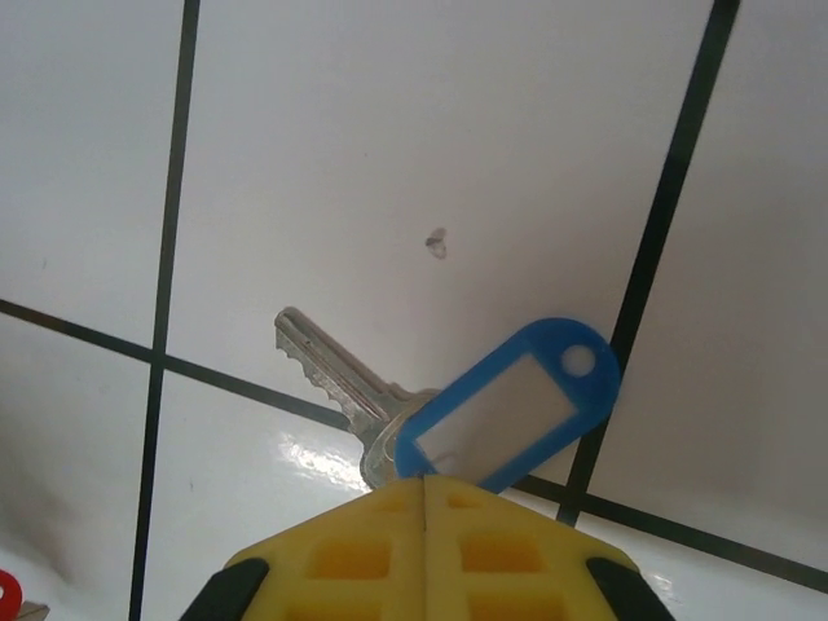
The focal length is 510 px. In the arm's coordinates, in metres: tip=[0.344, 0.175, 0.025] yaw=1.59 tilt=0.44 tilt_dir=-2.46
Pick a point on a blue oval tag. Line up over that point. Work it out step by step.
Blue oval tag: pixel (511, 414)
Spot straight below the gripper: (442, 474)
Offset right in the image ≈ 0.014 m
Offset up in the image ≈ 0.014 m
Image right, in the arm's axes = (cos(yaw), sin(yaw)) = (cos(1.59), sin(1.59)) = (-0.019, 1.000)
Image up, in the arm's axes = (-sin(yaw), cos(yaw)) = (-1.000, -0.019)
Move = offset right × image right + offset up × image up = 0.014 × (-0.019, 1.000) + 0.014 × (-1.000, -0.019) = (-0.014, 0.014) m
Target = tip + move = (0.344, 0.175) + (-0.014, 0.014) = (0.330, 0.189) m
Distance to move = √((-0.014)² + 0.014²) = 0.01980 m
Lined up before moving (within 0.02 m)? 0.01980 < 0.02, so yes
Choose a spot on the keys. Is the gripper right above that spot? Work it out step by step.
Keys: pixel (339, 378)
Spot straight below the gripper: (442, 474)
Offset right in the image ≈ -0.023 m
Offset up in the image ≈ 0.019 m
Image right, in the arm's axes = (cos(yaw), sin(yaw)) = (cos(1.59), sin(1.59)) = (-0.019, 1.000)
Image up, in the arm's axes = (-sin(yaw), cos(yaw)) = (-1.000, -0.019)
Move = offset right × image right + offset up × image up = -0.023 × (-0.019, 1.000) + 0.019 × (-1.000, -0.019) = (-0.019, -0.023) m
Target = tip + move = (0.344, 0.175) + (-0.019, -0.023) = (0.325, 0.152) m
Distance to move = √((-0.019)² + (-0.023)²) = 0.030 m
Lined up (within 0.02 m)? 0.030 ≥ 0.02, so no
